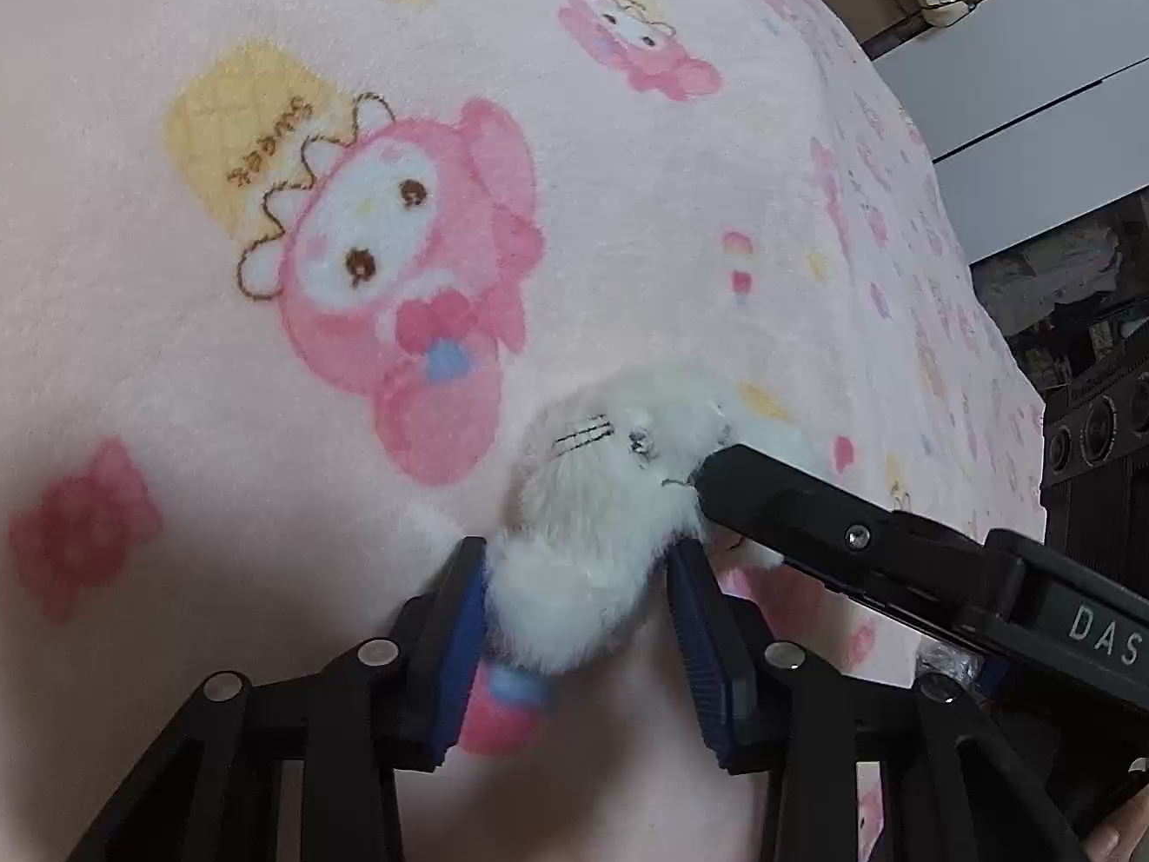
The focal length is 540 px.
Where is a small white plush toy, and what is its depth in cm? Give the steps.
Pixel: (610, 460)
Opposite edges: (538, 417), (660, 555)
Size in pixels = √((660 − 538)² + (555 − 417)²) = 184 px
True size ≈ 4.3 cm
Distance = focal length × true size / size in pixels = 540 × 4.3 / 184 = 12.6 cm
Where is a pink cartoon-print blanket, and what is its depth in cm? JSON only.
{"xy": [282, 174], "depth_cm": 8.8}
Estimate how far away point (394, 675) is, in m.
0.07
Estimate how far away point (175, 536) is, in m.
0.07
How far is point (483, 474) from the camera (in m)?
0.11
